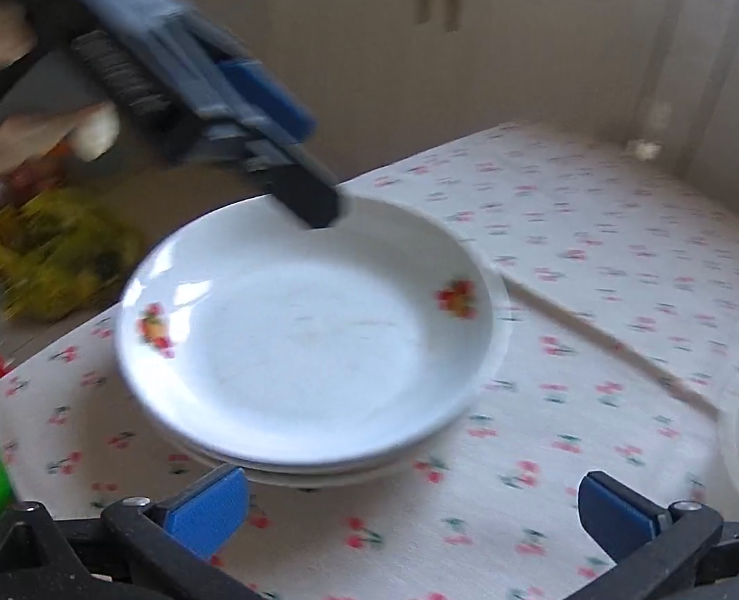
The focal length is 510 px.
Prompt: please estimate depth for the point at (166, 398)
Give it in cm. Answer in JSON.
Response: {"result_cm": 20.9}

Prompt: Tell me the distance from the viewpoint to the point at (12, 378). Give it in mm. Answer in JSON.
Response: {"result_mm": 247}

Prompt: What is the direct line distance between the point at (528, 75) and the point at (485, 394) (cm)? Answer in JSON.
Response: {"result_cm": 64.4}

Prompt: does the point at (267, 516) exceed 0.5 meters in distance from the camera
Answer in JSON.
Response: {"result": false}

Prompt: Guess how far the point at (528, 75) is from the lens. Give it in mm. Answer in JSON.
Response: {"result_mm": 722}

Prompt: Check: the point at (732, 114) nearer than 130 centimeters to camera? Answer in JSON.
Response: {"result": true}

